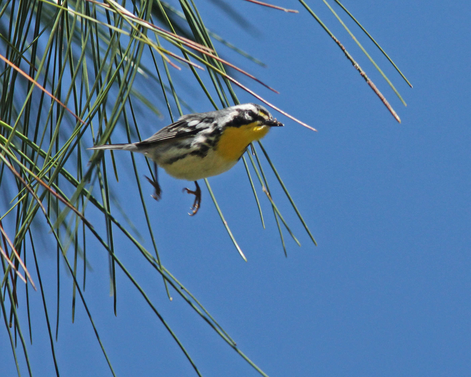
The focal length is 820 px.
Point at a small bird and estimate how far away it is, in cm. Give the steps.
Location: (201, 144)
Edge pixels: (88, 148), (275, 119)
Size in the image = √((275 − 88)² + (148 − 119)²) = 189 px
Actual size ≈ 12.7 cm
Distance = focal length × actual size ÷ size in the image = 820 × 12.7 ÷ 189 = 55.1 cm
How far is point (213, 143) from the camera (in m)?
0.549
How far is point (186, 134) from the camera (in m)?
0.570
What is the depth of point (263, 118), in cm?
54.4
